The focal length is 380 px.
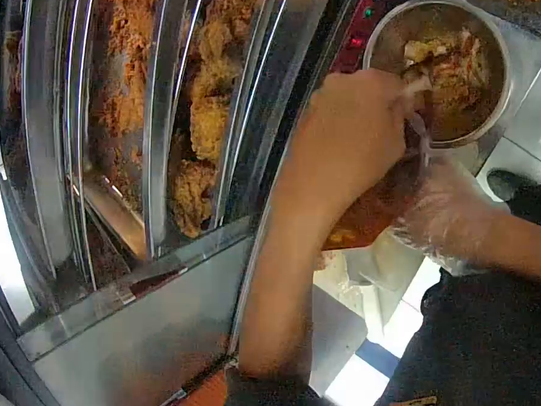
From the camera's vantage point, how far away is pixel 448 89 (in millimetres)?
392

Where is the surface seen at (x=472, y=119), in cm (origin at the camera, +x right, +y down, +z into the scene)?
(24.5, -10.6, 40.5)

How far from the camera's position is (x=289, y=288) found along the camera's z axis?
0.272 metres

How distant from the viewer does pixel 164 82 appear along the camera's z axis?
353mm

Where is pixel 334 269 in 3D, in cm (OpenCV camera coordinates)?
(11.1, 11.9, 66.0)

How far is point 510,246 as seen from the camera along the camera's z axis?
0.267 metres

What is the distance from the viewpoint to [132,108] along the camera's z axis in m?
0.438

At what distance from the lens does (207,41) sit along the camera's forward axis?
1.270 ft

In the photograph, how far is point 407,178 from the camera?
284 mm

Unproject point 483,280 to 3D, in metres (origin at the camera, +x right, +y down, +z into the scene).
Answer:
(0.171, 0.066, 0.267)

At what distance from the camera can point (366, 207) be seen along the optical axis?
0.284 meters

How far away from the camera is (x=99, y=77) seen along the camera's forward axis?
48.6cm
